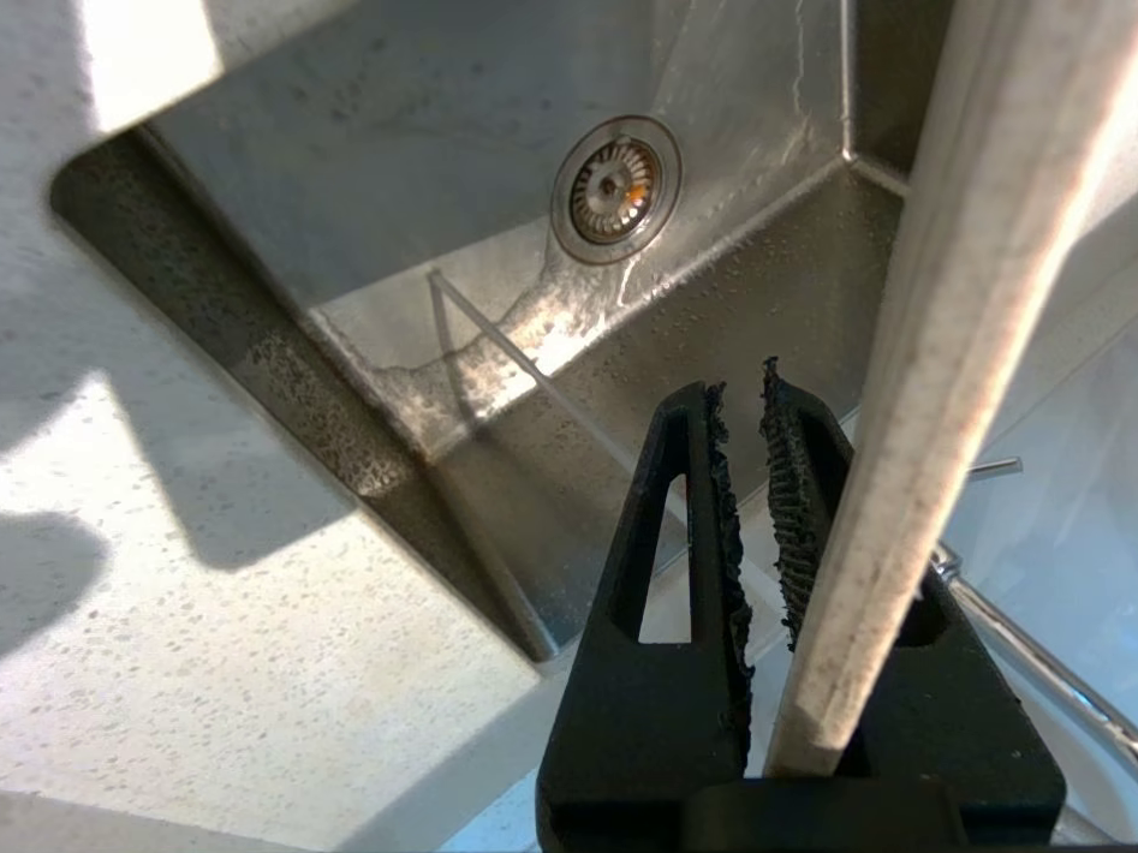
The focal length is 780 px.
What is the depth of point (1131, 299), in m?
0.700
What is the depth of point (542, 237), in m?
0.567
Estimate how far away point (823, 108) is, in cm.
66.1
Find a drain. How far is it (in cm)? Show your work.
Position in the image: (618, 178)
Edge pixels: (583, 261), (648, 118)
Size in pixels = √((648 - 583)² + (261 - 118)²) = 157 px
True size ≈ 11.6 cm
Depth = focal length × true size / size in pixels = 780 × 11.6 / 157 = 57.6 cm
